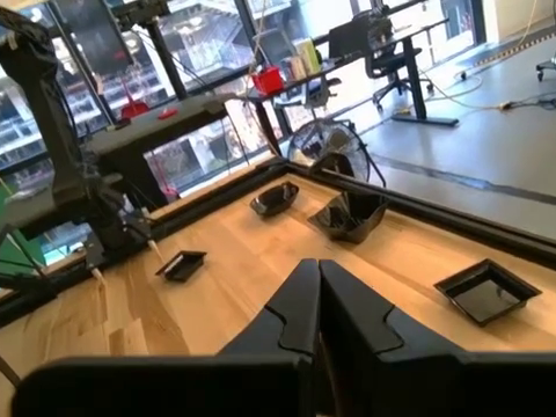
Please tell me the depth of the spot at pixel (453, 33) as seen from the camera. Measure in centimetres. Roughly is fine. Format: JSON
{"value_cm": 428}

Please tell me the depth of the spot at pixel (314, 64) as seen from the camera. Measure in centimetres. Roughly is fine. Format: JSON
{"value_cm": 254}

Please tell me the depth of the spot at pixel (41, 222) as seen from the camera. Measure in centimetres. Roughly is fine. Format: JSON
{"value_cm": 104}

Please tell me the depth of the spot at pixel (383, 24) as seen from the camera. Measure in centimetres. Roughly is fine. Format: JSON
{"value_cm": 294}

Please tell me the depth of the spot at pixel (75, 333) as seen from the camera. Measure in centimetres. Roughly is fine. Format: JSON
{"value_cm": 53}

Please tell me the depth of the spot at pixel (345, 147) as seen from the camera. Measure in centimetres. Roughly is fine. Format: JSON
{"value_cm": 238}

